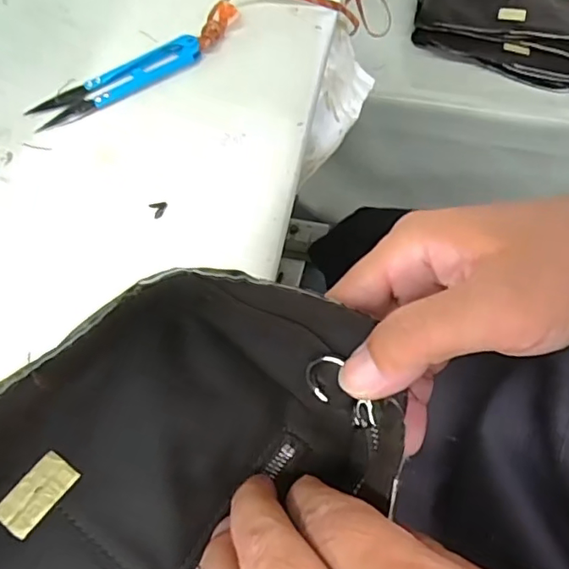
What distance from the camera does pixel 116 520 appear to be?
0.202 meters

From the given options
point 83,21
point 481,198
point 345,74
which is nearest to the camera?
point 83,21

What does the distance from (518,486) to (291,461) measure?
201 mm

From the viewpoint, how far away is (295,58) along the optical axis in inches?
13.13

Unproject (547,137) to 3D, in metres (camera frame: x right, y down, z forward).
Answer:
(0.295, -0.165, 0.628)

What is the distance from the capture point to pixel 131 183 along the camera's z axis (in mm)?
294

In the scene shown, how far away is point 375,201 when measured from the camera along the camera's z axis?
2.558 ft

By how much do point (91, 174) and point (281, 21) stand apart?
153mm

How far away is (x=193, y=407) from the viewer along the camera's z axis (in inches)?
8.79

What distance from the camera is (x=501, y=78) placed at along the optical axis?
638 mm

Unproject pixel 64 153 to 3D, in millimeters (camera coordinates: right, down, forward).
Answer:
(-119, -71, 302)

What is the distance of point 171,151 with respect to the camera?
0.985 feet

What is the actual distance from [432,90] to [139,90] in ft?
1.368

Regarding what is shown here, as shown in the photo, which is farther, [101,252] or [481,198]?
[481,198]

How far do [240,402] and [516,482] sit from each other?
8.92 inches

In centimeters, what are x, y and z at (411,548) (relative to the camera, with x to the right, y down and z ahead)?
(3.3, 6.9, 14.6)

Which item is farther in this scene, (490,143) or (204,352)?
(490,143)

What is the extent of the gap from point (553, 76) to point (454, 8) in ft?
0.441

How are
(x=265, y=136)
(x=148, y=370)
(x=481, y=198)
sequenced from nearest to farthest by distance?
(x=148, y=370) < (x=265, y=136) < (x=481, y=198)

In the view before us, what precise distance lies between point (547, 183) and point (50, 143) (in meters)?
0.606

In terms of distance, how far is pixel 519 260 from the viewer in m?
0.190

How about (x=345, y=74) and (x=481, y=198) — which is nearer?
(x=345, y=74)

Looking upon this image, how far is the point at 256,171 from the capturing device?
0.964ft
